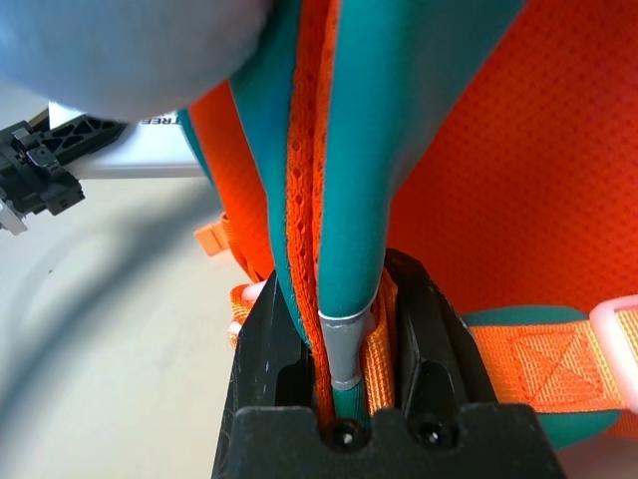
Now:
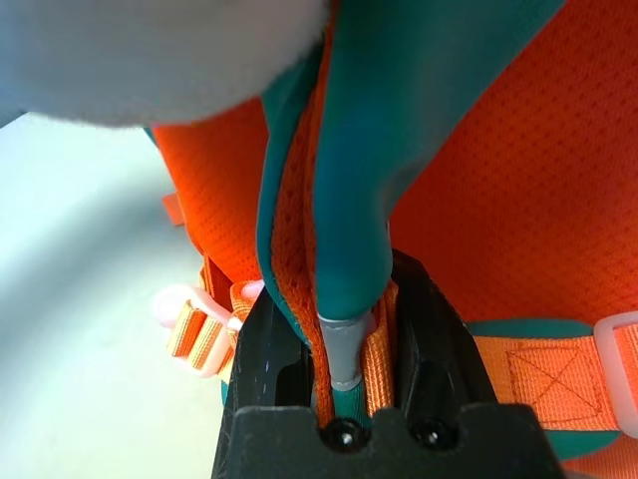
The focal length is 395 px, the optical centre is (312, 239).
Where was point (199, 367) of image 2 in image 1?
hidden
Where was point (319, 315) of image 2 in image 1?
moved
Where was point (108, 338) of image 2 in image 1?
[173, 370]
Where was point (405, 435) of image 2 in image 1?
on the gripper
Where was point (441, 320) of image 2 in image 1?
on the gripper
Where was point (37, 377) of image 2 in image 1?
[118, 410]
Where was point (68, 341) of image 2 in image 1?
[138, 377]
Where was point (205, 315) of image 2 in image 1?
hidden
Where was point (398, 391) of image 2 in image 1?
on the gripper
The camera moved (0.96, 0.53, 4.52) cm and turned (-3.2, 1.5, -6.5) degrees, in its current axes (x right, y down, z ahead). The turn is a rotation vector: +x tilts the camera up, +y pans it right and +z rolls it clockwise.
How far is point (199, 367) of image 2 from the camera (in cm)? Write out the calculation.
Same point in image 1: hidden, so can't triangulate
Estimated depth ≈ 12.3 cm
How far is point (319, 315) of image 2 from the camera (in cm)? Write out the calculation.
Same point in image 1: it moved, so can't triangulate
Estimated depth ≈ 7.7 cm
